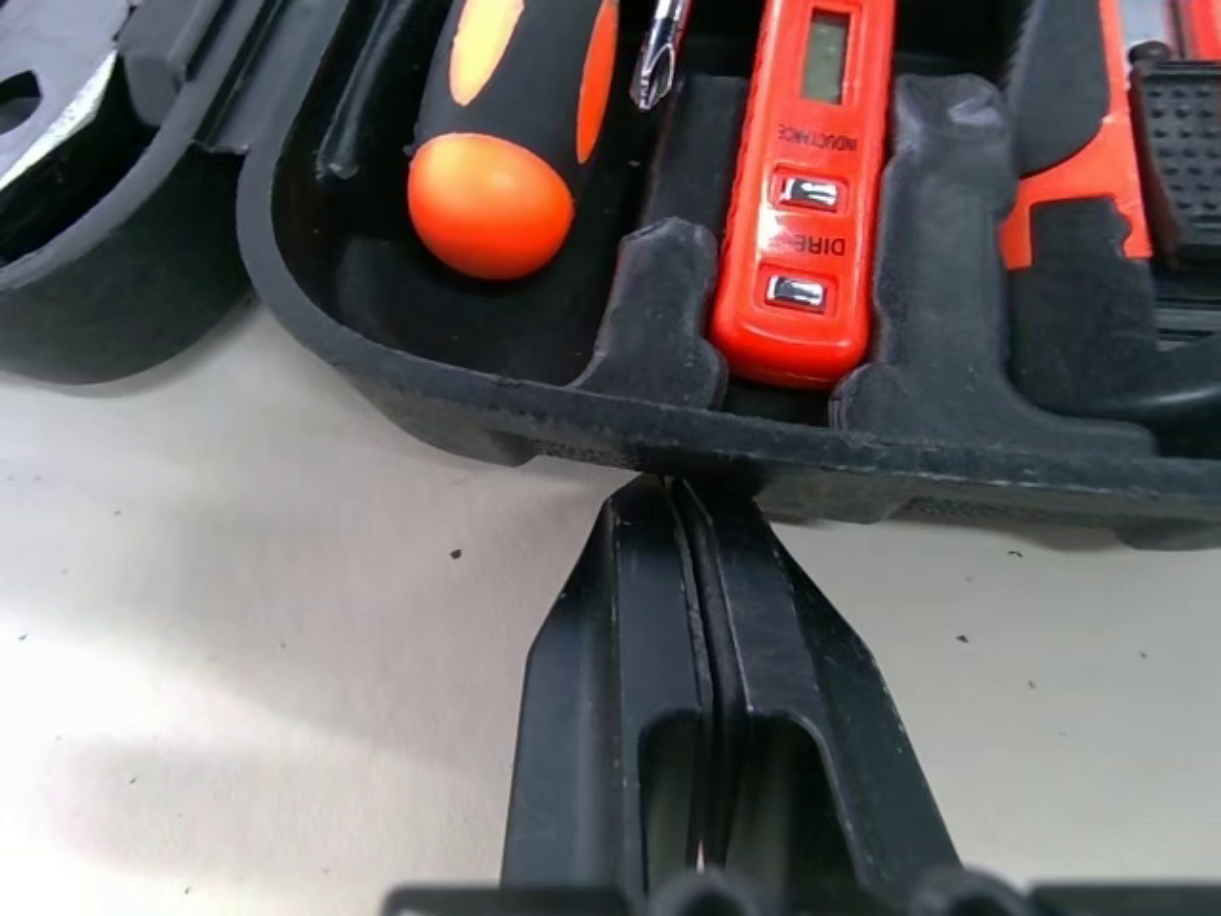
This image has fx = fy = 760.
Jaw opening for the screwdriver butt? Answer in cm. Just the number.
2.1
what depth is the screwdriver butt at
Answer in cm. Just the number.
9.3
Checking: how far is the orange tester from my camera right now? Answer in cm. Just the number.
9.2
